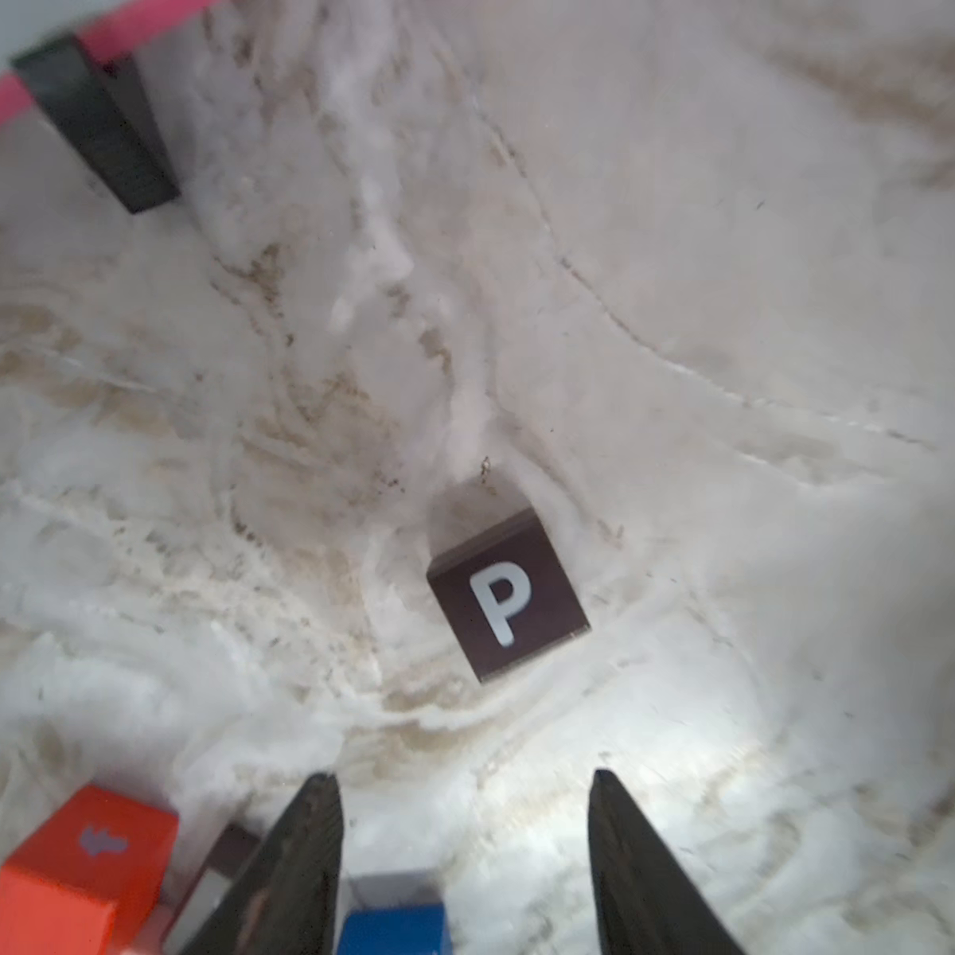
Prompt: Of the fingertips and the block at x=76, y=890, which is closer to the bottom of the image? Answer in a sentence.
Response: The block at x=76, y=890 is nearer the bottom of the image than the fingertips.

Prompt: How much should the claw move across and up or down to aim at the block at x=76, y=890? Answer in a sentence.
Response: Move 0.093 meters left and 0.048 meters down to align with the block at x=76, y=890.

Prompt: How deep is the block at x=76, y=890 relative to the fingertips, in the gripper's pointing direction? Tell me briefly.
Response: 0.012 meters ahead.

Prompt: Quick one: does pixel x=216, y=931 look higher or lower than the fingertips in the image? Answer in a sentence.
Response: In the image, pixel x=216, y=931 appears lower than the fingertips.

